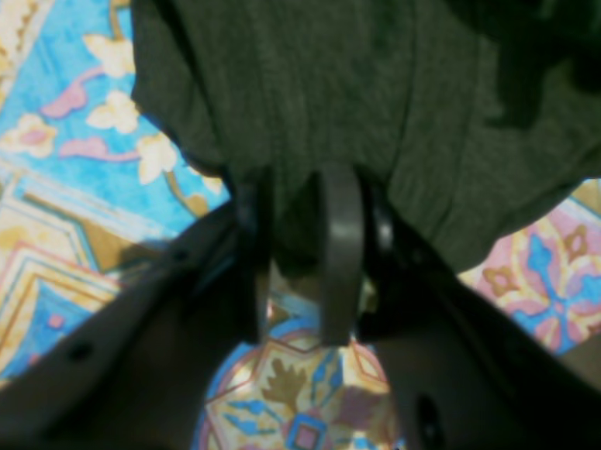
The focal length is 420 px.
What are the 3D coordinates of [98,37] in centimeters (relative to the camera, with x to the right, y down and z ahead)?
(-6.3, -5.9, 13.2)

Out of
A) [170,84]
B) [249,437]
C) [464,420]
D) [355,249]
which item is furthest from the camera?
[249,437]

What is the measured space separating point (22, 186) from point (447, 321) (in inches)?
5.02

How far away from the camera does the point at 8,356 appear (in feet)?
0.43

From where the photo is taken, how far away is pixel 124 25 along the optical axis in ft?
0.44

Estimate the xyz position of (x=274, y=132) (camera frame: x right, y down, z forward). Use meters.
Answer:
(-0.008, -0.029, 0.130)

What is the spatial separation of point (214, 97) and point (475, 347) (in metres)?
0.10

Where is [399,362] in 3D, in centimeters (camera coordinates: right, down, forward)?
(2.1, 2.9, 9.0)

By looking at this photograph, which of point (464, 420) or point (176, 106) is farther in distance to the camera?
point (176, 106)

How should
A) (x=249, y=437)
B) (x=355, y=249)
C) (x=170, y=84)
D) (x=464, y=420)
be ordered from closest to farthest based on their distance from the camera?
(x=464, y=420), (x=355, y=249), (x=170, y=84), (x=249, y=437)

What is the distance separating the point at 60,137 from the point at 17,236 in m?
0.03

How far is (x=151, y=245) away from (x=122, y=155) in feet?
0.10

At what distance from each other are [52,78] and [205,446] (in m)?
0.13

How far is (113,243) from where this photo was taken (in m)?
0.14

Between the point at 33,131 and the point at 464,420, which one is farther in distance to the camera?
the point at 33,131

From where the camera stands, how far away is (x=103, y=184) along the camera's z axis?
135 millimetres

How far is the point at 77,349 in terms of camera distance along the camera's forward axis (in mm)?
62

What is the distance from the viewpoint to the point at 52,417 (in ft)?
0.17

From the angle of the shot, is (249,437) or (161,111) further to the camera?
(249,437)

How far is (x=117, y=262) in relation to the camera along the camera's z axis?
138 millimetres

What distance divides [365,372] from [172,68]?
5.01 inches

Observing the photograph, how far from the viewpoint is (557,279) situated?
7.19 inches

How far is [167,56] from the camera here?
12.6 centimetres
